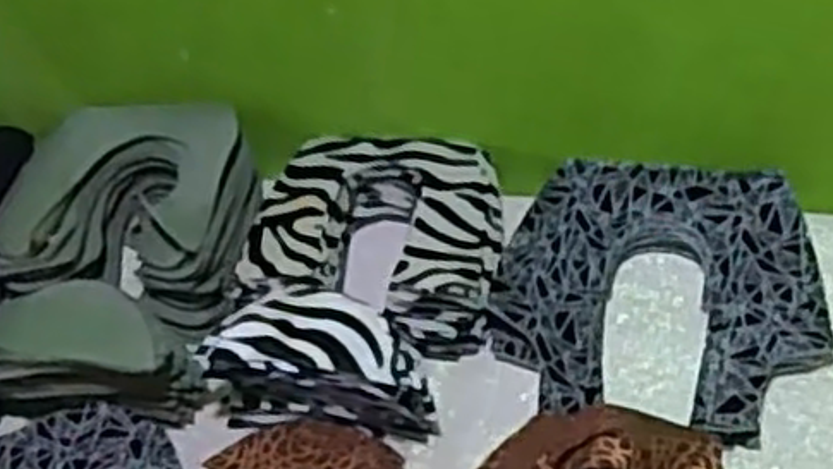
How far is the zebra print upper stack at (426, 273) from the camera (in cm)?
75.5
